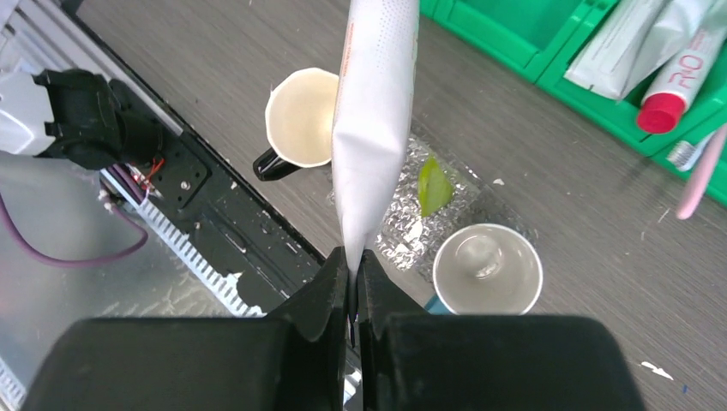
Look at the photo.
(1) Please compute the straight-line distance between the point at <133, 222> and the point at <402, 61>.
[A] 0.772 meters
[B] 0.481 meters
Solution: B
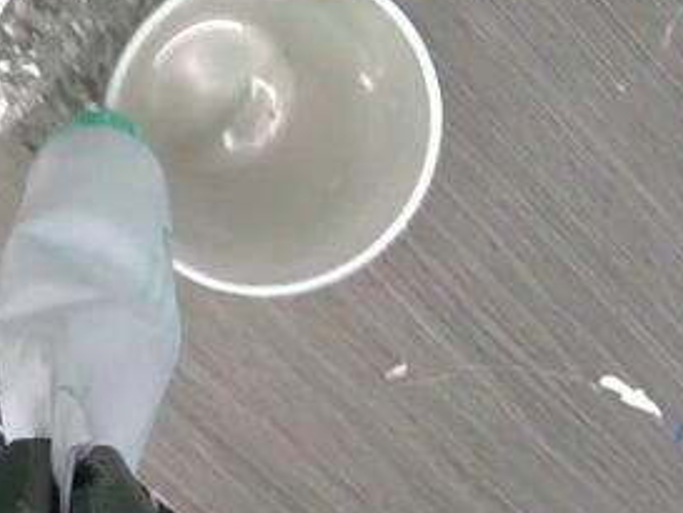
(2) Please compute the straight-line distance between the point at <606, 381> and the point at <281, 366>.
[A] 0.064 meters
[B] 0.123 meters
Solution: B
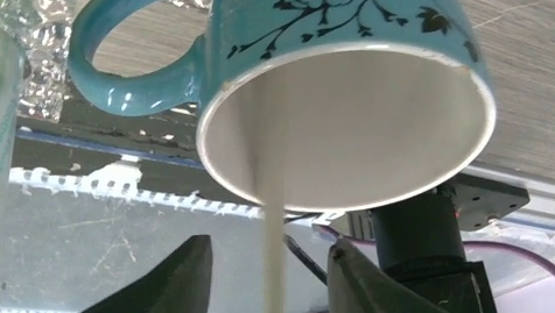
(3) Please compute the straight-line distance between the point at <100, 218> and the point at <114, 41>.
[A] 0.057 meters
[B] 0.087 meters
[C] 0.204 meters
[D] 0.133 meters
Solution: C
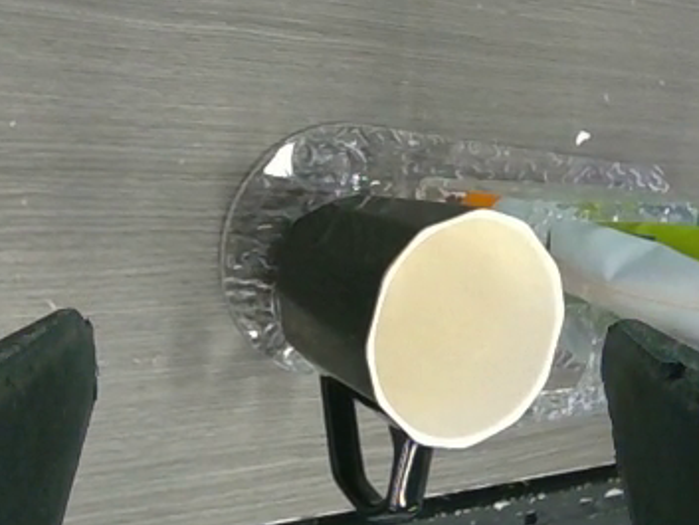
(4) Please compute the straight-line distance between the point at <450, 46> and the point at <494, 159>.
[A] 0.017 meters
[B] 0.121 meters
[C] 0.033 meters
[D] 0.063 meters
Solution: D
